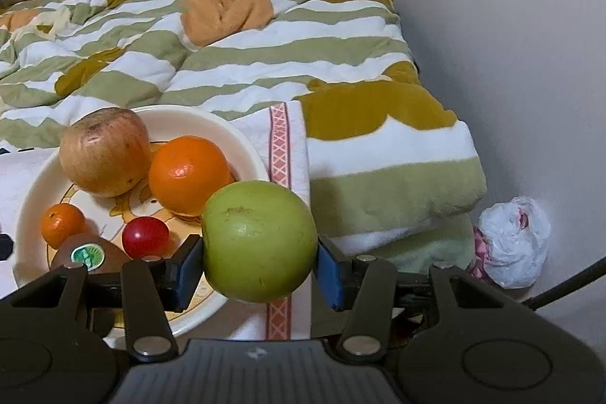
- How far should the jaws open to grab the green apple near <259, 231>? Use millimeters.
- 40 mm
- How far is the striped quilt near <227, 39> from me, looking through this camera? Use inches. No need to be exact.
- 30 in
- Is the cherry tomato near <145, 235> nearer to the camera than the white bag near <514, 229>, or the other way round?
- The cherry tomato
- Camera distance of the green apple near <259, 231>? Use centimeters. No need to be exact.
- 12 cm
